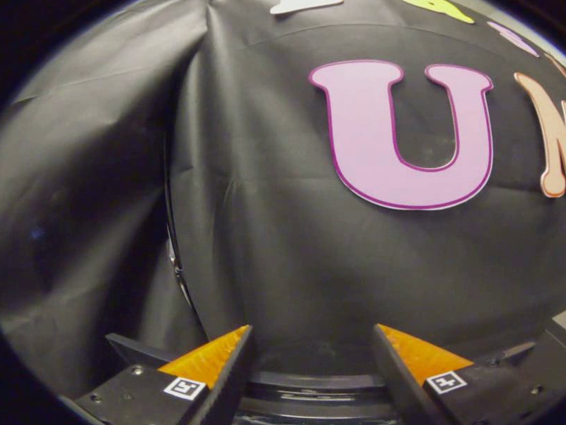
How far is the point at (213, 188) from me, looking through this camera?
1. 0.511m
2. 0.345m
2. 0.345m
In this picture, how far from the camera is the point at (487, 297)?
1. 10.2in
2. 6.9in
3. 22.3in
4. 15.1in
1. 10.2in
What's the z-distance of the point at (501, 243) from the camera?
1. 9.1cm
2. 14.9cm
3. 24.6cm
3. 24.6cm
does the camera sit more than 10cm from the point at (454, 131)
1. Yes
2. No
1. Yes
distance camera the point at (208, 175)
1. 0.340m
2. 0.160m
1. 0.340m
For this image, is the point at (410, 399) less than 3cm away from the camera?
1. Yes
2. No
2. No
